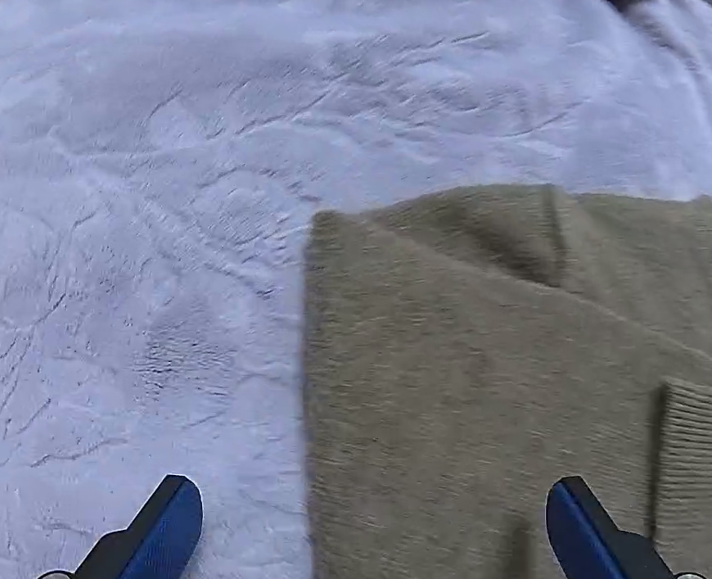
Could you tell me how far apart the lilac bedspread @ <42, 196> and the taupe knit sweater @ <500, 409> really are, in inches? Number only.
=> 6.8
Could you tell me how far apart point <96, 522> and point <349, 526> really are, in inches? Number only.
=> 2.9
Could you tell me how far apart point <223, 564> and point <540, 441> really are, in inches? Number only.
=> 4.1
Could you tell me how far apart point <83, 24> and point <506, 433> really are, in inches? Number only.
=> 9.9
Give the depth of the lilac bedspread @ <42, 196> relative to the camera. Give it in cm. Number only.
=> 15.4
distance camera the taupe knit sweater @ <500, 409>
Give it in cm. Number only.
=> 14.8
